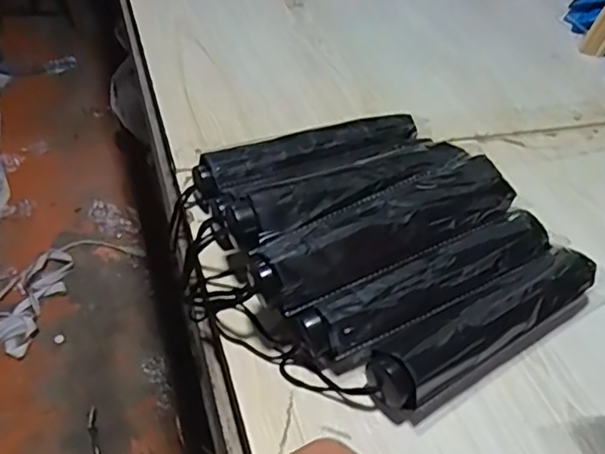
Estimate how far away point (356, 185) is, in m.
0.515
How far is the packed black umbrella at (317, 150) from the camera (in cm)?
61.8
